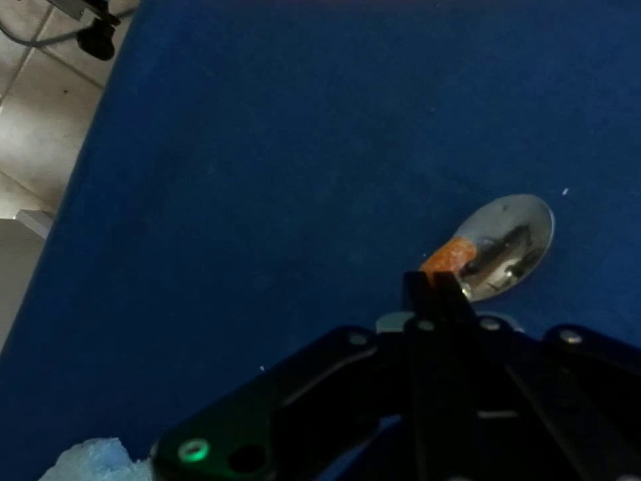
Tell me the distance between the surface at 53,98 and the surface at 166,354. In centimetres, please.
120.3 centimetres

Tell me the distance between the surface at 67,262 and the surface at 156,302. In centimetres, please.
5.0 centimetres

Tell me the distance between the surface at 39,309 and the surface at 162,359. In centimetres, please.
6.7 centimetres

